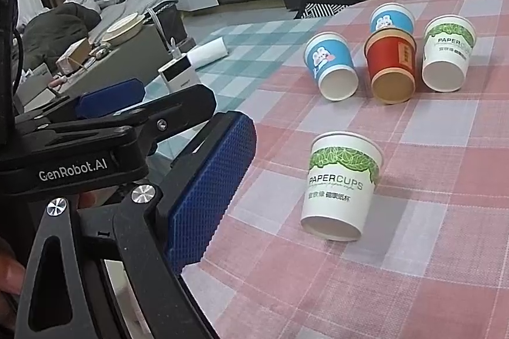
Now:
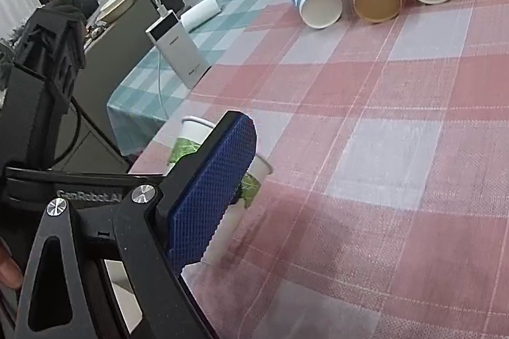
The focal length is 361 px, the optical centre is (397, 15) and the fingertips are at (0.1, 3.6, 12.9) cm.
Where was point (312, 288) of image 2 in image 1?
[328, 334]
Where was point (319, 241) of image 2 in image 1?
[335, 297]
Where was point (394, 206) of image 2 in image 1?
[403, 273]
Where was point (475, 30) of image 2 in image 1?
[479, 123]
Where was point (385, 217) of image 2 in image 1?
[395, 281]
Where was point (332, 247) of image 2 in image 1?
[347, 302]
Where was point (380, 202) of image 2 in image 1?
[391, 268]
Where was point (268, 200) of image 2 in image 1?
[287, 257]
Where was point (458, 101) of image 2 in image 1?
[462, 188]
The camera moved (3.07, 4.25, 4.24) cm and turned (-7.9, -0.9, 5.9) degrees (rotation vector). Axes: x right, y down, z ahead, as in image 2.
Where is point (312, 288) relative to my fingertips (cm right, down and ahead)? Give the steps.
Match in image 1: (328, 334)
Lens distortion: too large to triangulate
Depth by eye: about 18.3 cm
Right of the camera: about -5.6 cm
Down from the camera: about 18.0 cm
From the fingertips = (right, down, depth) - fingertips = (-5.6, 18.0, 18.3) - (0.1, 3.6, 12.9) = (-5.7, 14.4, 5.4) cm
If I closed now, would that point be between the fingertips? no
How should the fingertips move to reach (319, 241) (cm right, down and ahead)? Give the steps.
Match in image 1: (335, 297)
Lens distortion: too large to triangulate
Depth by eye: about 21.4 cm
Right of the camera: about -5.5 cm
Down from the camera: about 15.9 cm
From the fingertips = (right, down, depth) - fingertips = (-5.5, 15.9, 21.4) - (0.1, 3.6, 12.9) = (-5.6, 12.3, 8.5) cm
If I closed now, would that point be between the fingertips? no
